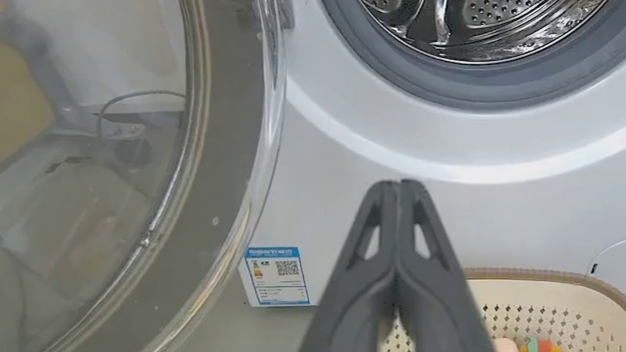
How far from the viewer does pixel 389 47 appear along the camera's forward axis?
0.456 m

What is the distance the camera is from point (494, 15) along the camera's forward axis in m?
0.752

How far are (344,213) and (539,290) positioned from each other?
233mm

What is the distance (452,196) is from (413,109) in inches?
4.33

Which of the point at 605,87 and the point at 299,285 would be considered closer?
the point at 605,87

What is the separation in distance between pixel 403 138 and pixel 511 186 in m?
0.130

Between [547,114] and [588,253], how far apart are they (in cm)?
20.0

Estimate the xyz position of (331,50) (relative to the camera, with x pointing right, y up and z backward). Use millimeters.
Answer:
(16, 119, -466)

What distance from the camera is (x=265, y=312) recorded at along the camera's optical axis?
2.372 ft

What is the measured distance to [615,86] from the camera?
1.424 feet

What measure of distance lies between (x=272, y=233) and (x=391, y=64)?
0.818 ft

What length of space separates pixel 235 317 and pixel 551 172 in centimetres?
47.7

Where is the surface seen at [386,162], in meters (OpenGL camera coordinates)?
(0.076, 0.014, -0.513)

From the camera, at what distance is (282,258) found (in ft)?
2.034

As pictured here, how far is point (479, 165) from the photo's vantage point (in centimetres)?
50.9

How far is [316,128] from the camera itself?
498 mm

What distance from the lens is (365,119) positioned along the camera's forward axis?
503 millimetres

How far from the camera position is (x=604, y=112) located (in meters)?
0.451

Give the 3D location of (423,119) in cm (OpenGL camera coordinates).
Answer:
(11.1, 5.8, -49.3)

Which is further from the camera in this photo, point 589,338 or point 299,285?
point 299,285
